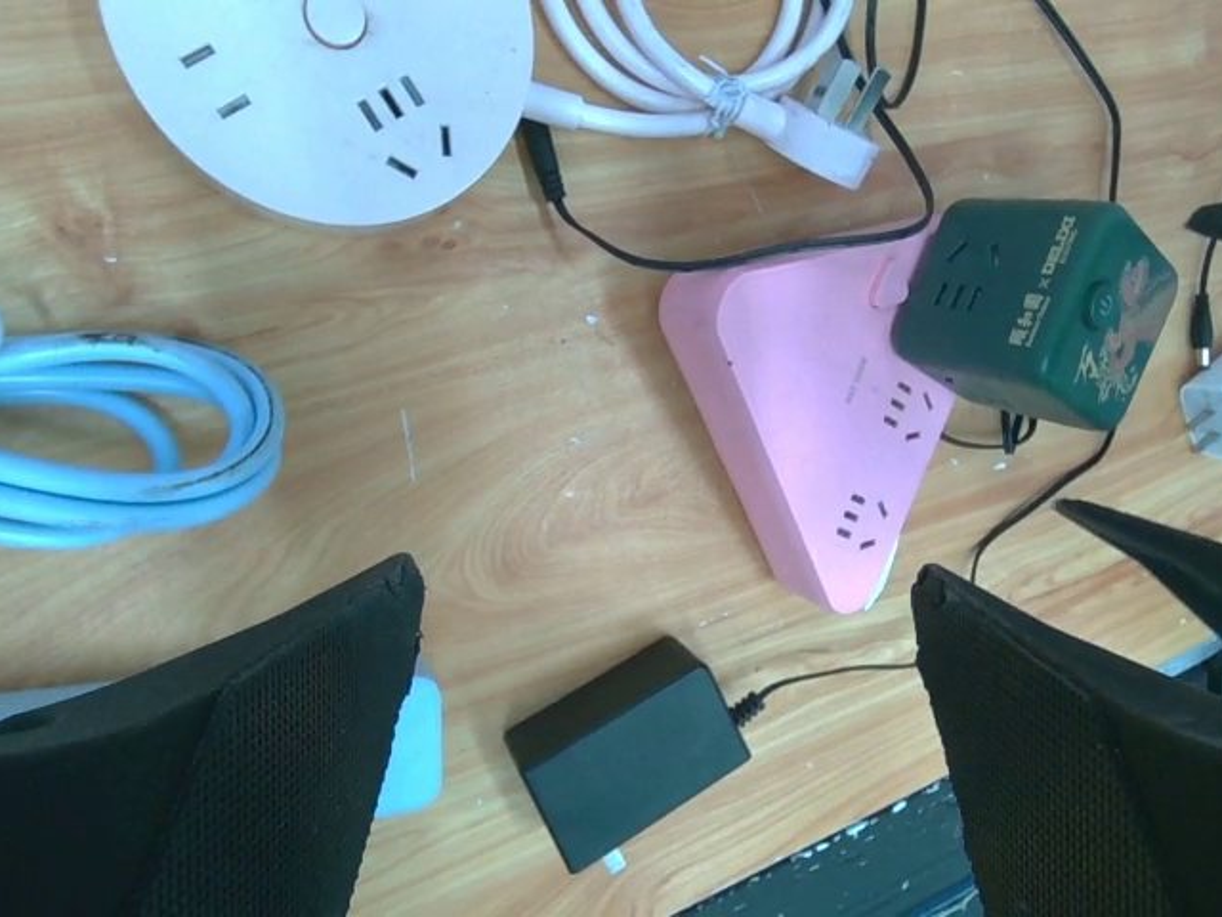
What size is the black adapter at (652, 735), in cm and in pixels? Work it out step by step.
True size ≈ 7.0 cm
Opposite edges: (537, 804), (721, 695)
Apparent size = √((721 − 537)² + (804 − 695)²) = 214 px
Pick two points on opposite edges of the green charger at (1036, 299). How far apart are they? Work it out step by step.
True size ≈ 7.5 cm
Opposite edges: (924, 253), (1152, 347)
Apparent size = √((1152 − 924)² + (347 − 253)²) = 247 px
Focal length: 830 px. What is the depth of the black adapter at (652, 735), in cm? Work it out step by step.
Depth = focal length × true size / apparent size = 830 × 7.0 / 214 = 27.1 cm
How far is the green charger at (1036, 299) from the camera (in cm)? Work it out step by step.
Depth = focal length × true size / apparent size = 830 × 7.5 / 247 = 25.2 cm
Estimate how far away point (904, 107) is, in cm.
30.3
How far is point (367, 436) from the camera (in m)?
0.250
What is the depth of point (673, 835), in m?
0.322
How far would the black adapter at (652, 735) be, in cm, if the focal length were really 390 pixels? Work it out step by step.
Depth = focal length × true size / apparent size = 390 × 7.0 / 214 = 12.8 cm
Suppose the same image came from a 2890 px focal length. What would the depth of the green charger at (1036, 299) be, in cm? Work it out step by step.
Depth = focal length × true size / apparent size = 2890 × 7.5 / 247 = 87.8 cm
